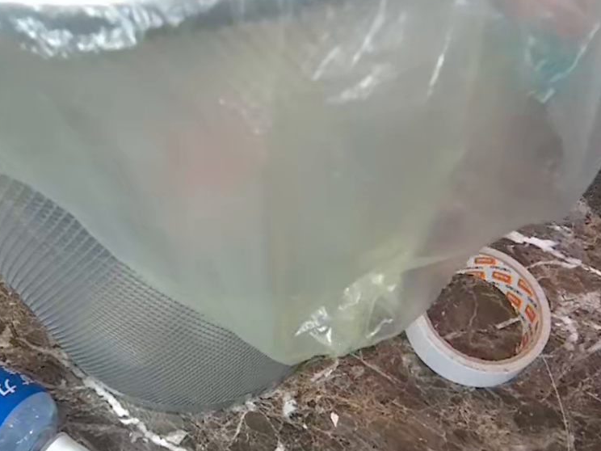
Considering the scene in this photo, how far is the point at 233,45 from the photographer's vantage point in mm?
104

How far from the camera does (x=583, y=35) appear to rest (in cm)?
13.2

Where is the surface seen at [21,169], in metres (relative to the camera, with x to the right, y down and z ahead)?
(-0.067, -0.012, 0.126)

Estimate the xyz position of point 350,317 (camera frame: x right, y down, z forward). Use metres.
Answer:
(0.017, 0.033, 0.201)

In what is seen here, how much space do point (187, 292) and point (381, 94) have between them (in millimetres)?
77

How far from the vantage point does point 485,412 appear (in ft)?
1.180

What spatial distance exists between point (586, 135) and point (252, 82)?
0.090 metres

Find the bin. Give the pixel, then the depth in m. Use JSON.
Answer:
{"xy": [227, 162], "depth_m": 0.122}

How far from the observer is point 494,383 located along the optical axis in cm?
36.5

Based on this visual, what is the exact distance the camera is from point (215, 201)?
0.428 ft

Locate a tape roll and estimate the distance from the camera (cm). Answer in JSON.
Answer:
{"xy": [487, 321], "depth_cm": 39.9}

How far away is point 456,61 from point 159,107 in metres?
0.062

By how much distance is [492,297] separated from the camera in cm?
41.0

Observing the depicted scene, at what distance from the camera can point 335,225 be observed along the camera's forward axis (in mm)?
149

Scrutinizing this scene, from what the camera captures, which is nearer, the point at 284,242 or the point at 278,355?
the point at 284,242

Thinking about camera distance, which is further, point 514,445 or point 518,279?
point 518,279

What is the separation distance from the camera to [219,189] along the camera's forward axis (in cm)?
12.8

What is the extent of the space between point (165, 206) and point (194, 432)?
0.239 m

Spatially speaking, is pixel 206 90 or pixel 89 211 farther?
pixel 89 211
